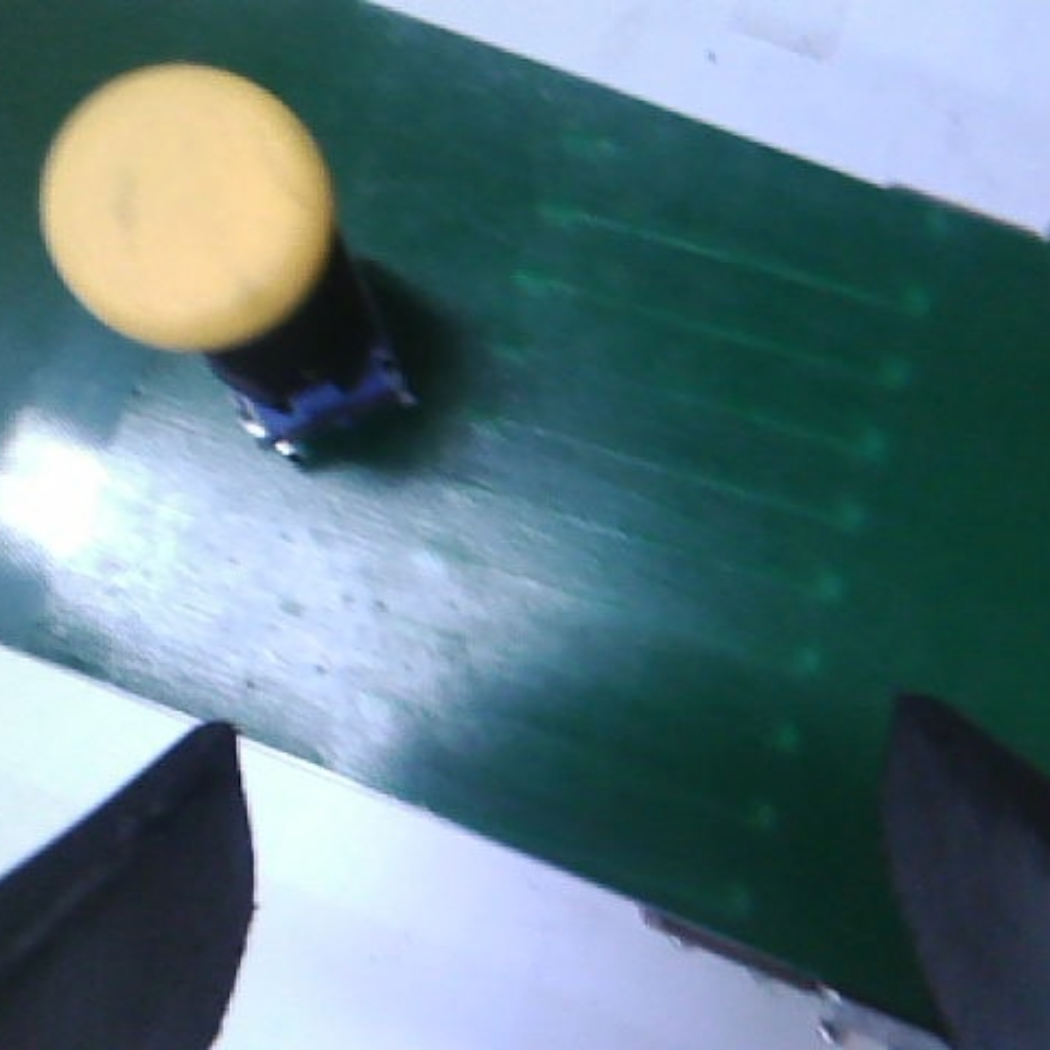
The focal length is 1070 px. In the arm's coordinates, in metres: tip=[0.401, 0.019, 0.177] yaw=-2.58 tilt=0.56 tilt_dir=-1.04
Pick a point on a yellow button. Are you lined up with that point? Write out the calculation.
Yellow button: pixel (184, 180)
Where the gripper would land: (571, 763)
Gap right in the picture ~ -0.047 m
Gap up in the picture ~ 0.075 m
Picture right, in the arm's axes = (cos(yaw), sin(yaw)) = (cos(-2.58), sin(-2.58)) = (-0.846, -0.533)
Picture up, in the arm's axes = (-sin(yaw), cos(yaw)) = (0.533, -0.846)
Move = gap right * picture right + gap up * picture up = -0.047 * (-0.846, -0.533) + 0.075 * (0.533, -0.846) = (0.080, -0.038) m
New position = tip + move = (0.401, 0.019) + (0.080, -0.038) = (0.481, -0.019) m
Length of the move = sqrt(0.080**2 + (-0.038)**2) = 0.089 m
Lined up (within 0.02 m)? 0.089 >= 0.02, so no
